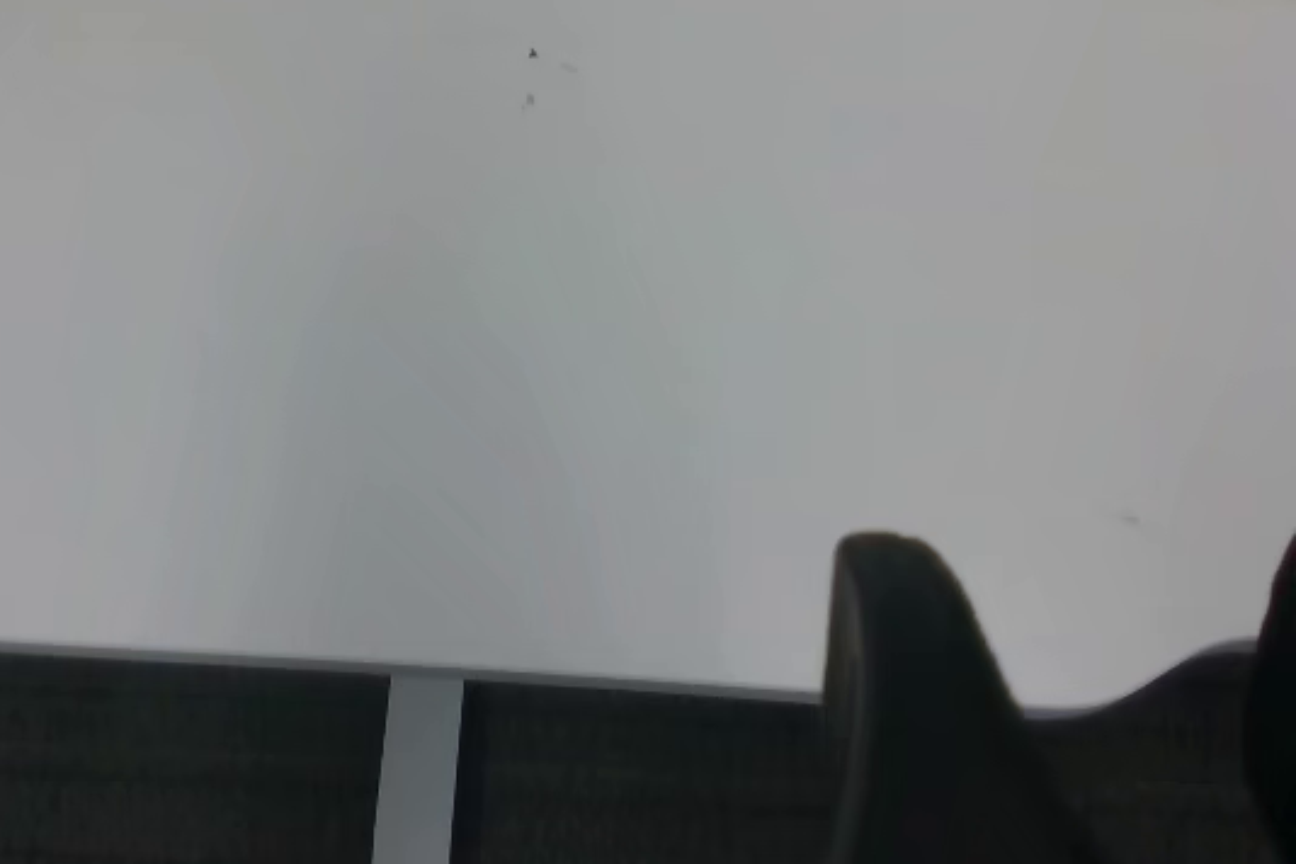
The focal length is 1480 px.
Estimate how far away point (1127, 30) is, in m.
0.564
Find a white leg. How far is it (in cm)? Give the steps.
Location: (418, 758)
Endpoints: (382, 769), (455, 775)
Size in the image = sqrt((455 - 382)^2 + (775 - 769)^2) = 73 px
Real size: about 6.0 cm
Depth = focal length * real size / size in the image = 1480 * 6.0 / 73 = 121.6 cm
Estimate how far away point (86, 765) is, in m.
1.260
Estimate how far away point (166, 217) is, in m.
0.538
